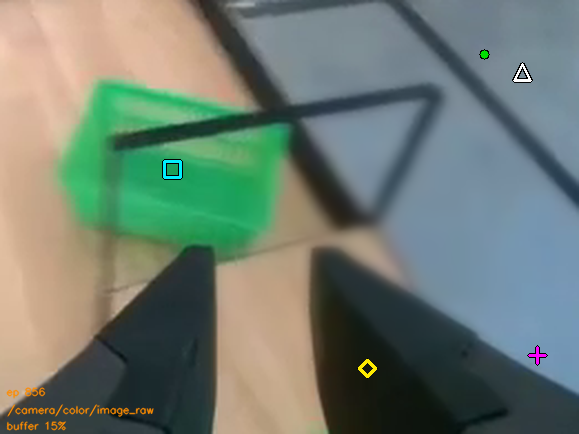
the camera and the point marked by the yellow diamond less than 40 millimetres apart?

No

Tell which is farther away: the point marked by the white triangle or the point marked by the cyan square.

point marked by the white triangle

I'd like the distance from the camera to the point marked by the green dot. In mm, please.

2184

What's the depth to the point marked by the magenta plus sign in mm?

1515

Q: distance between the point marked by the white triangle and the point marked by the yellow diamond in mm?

2225

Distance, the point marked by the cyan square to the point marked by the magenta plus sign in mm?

1145

